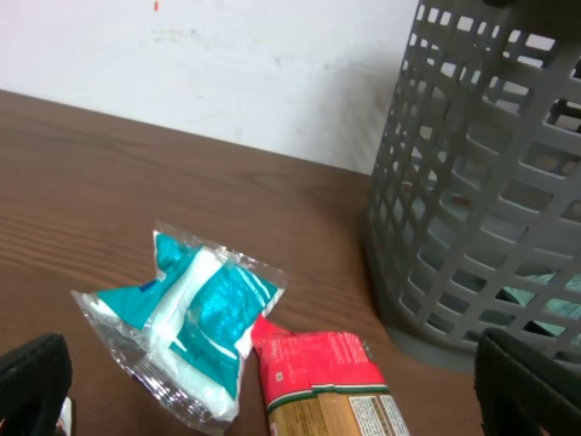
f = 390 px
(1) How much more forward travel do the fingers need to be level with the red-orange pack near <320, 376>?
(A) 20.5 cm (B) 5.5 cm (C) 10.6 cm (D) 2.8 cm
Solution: C
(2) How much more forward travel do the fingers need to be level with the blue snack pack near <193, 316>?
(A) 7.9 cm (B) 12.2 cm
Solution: B
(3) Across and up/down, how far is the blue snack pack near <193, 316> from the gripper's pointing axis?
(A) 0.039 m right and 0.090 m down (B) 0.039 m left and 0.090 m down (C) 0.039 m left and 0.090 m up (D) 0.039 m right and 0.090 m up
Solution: B
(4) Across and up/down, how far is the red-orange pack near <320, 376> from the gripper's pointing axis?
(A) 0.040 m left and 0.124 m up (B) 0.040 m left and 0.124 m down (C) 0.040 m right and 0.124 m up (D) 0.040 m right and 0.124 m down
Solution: D
